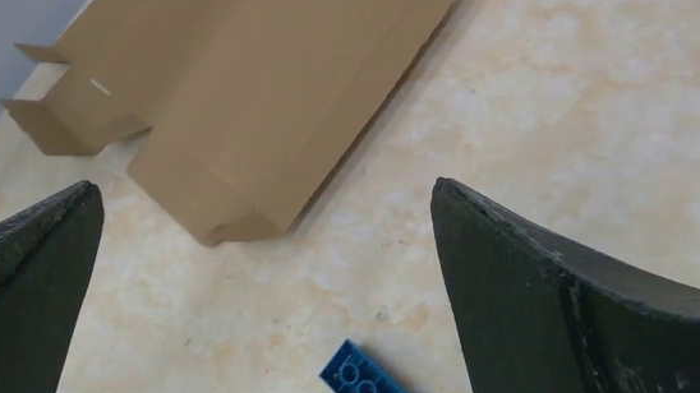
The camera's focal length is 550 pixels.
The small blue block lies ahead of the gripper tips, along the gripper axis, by 1.9cm.
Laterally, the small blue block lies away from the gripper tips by 5.4cm to the right.
